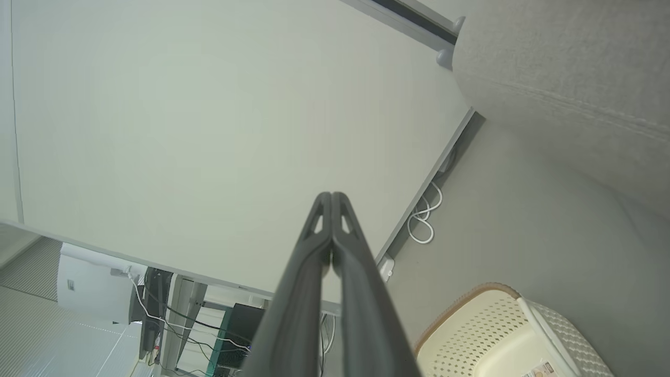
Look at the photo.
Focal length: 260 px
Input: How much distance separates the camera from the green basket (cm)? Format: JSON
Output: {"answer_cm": null}
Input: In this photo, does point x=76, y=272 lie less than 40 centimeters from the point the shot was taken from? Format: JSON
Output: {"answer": false}
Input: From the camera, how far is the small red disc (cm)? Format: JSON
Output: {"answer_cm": null}
